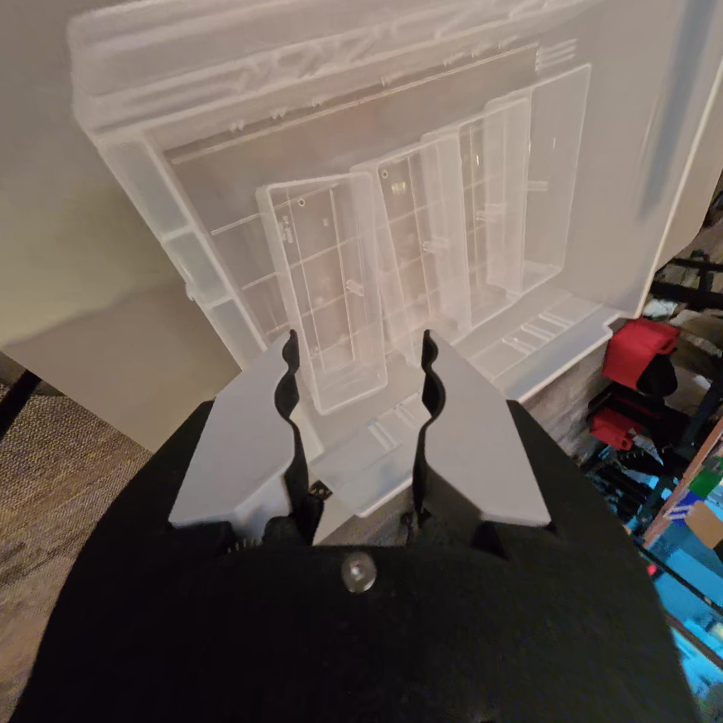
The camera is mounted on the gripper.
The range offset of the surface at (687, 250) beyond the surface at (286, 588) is 2.11 m.
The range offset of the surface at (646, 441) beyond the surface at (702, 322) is 0.70 m.
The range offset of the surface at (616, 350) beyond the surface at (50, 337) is 2.00 m.
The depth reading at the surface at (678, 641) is 4.87 m.
